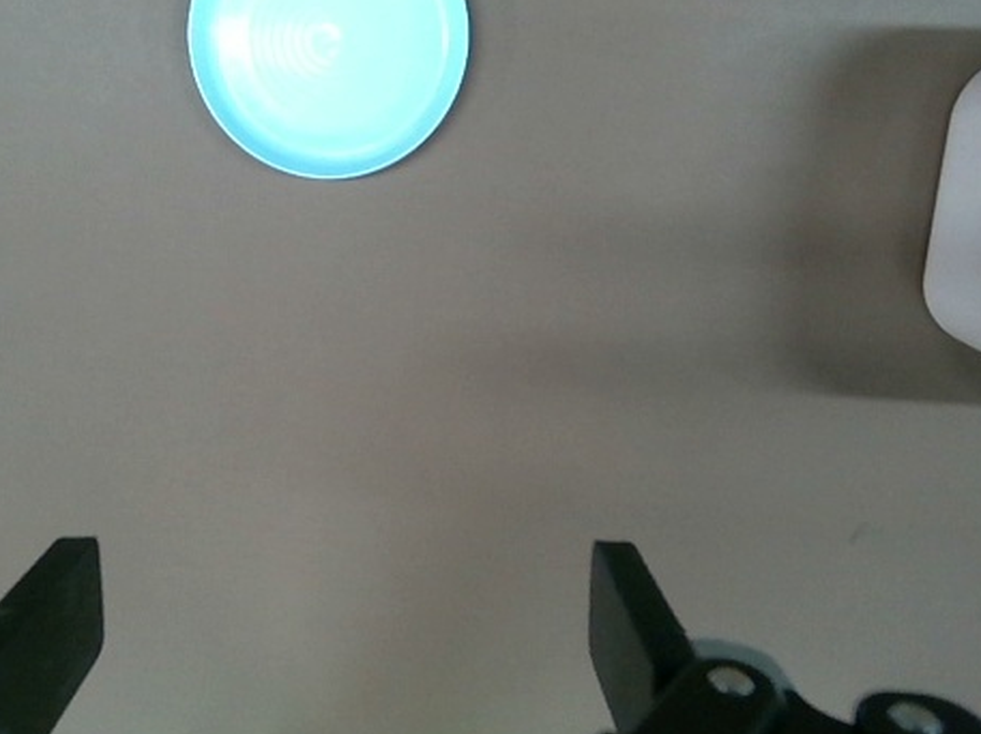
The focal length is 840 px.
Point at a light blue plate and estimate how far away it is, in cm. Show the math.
Location: (331, 5)
Endpoints: (189, 33), (469, 33)
Size in the image = 469 - 189 = 280 px
Actual size ≈ 18.4 cm
Depth = focal length * actual size / size in the image = 840 * 18.4 / 280 = 55.2 cm
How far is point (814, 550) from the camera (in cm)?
62.1
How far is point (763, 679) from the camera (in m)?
0.105
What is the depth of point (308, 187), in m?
0.583
